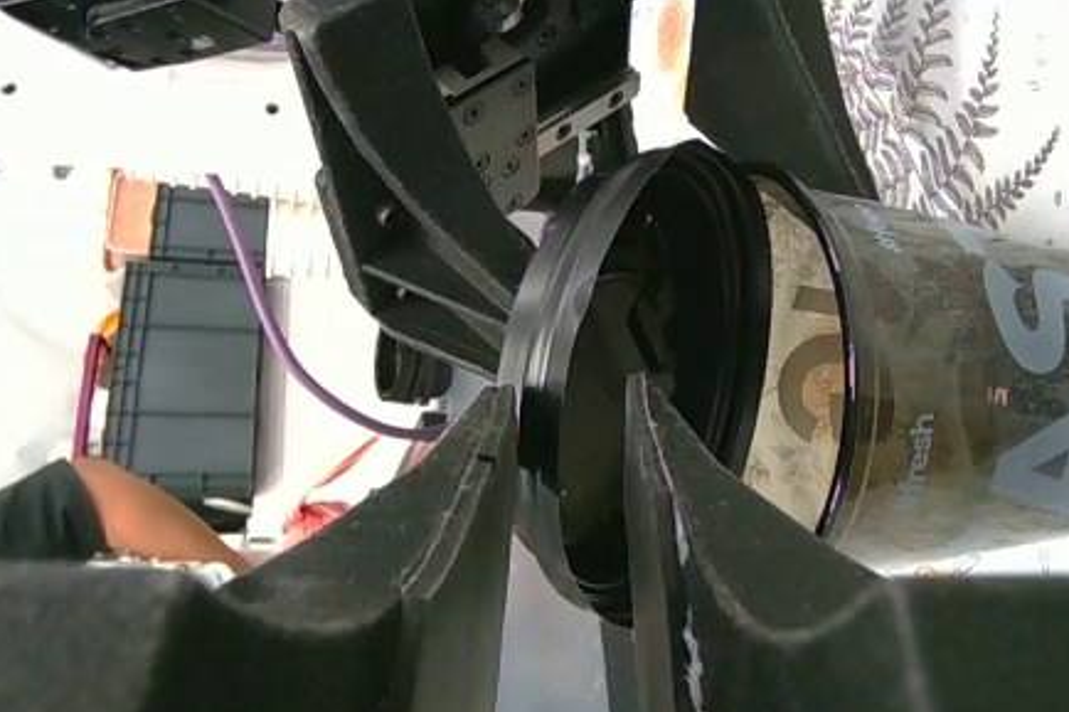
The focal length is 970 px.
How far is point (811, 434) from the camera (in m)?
0.165
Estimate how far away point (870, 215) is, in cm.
19.0
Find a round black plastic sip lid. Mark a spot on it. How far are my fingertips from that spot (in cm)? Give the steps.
Where the fingertips would meet: pixel (570, 404), depth ~ 14.9 cm
Round black plastic sip lid: pixel (646, 279), depth ~ 16.6 cm
Forward = object depth - fingertip depth = 16.6 - 14.9 = 1.7 cm
Right of the fingertips ~ 1.3 cm
Down from the fingertips ~ -1.9 cm
Total distance = sqrt(forward**2 + right**2 + down**2) = sqrt(1.7**2 + 1.3**2 + (-1.9)**2) = 2.9 cm
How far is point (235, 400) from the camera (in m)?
2.377
